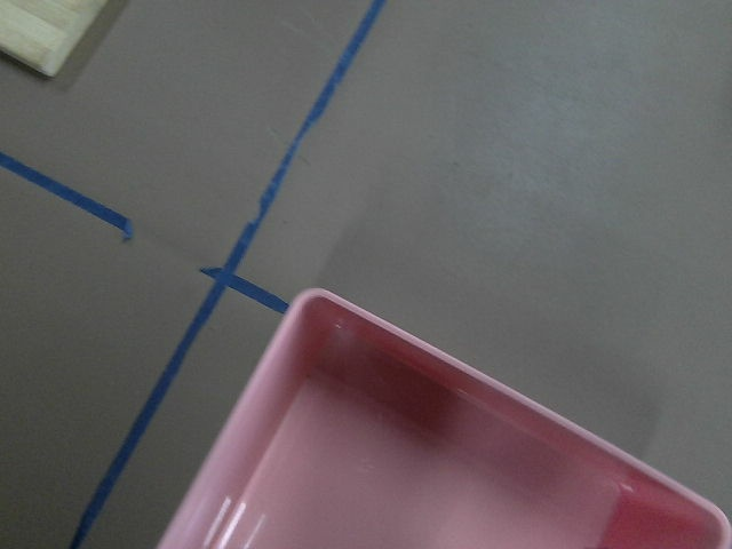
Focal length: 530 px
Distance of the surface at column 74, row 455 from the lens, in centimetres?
About 38.7cm.
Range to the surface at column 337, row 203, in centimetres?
It's about 41.5cm away.
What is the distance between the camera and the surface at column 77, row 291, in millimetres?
Around 415mm.
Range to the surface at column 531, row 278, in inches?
Estimated at 15.4in.
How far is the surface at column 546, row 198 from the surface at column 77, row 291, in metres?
It comes to 0.372m.
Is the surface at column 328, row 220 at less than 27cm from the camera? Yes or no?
No.
